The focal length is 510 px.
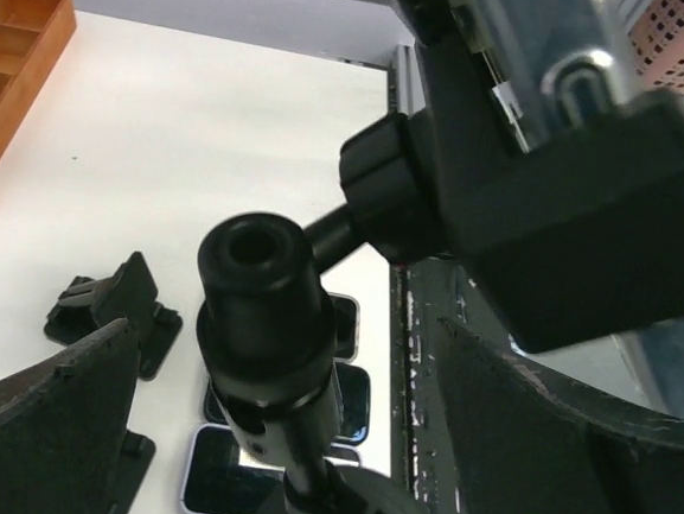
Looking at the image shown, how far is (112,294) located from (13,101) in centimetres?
32.9

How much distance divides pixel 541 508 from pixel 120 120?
25.48 inches

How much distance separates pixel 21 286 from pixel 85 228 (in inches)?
3.47

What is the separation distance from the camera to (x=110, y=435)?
11.8 cm

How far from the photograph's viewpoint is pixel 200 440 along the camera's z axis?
1.396 ft

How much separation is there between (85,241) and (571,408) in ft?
1.73

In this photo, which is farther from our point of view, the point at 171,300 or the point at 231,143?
the point at 231,143

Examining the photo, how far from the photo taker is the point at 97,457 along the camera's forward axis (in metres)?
0.11

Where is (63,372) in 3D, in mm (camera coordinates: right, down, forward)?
(-55, 23, 95)

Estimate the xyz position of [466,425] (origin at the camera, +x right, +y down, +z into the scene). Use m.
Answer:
(0.029, 0.039, 0.122)

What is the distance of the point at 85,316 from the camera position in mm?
446

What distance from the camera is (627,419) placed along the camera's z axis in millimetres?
79

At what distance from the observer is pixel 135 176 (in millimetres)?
573

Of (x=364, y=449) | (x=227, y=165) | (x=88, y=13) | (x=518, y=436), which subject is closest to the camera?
(x=518, y=436)

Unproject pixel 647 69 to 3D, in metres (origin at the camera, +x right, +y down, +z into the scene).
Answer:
(0.485, -0.299, 0.869)

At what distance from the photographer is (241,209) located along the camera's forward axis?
0.58m

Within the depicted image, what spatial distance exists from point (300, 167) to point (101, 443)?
0.55 m

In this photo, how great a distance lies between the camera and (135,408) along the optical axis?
1.426 feet

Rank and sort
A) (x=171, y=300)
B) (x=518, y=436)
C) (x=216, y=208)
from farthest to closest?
(x=216, y=208), (x=171, y=300), (x=518, y=436)

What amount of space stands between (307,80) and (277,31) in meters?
0.14

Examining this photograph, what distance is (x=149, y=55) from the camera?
695 millimetres

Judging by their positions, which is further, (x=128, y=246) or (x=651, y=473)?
(x=128, y=246)

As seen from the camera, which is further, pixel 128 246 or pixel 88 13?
pixel 88 13
